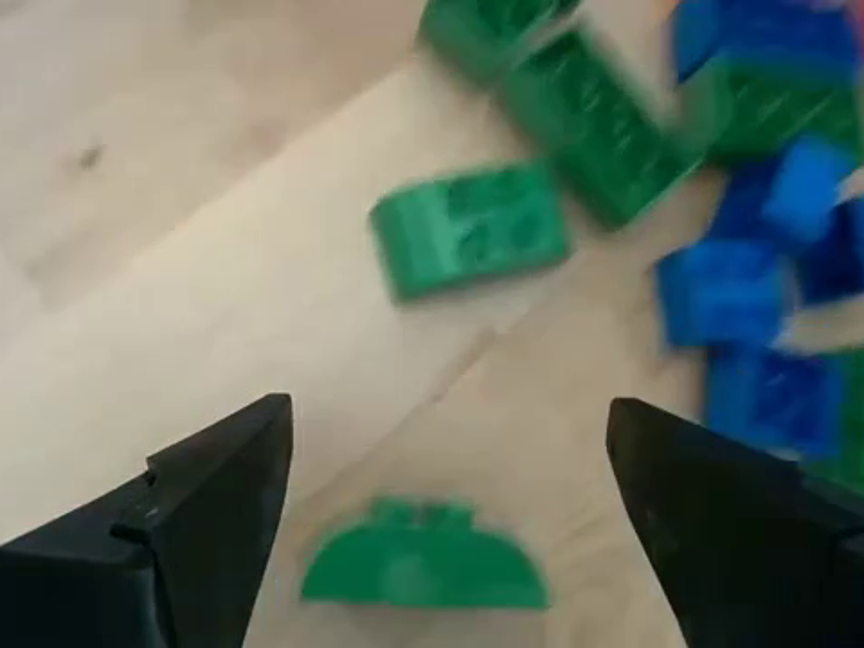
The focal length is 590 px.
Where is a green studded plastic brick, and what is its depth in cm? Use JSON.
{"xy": [472, 225], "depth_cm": 18.4}
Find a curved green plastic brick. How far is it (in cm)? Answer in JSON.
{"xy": [413, 558], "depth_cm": 14.9}
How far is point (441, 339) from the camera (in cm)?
19.1
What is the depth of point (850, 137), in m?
0.208
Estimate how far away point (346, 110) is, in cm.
19.9
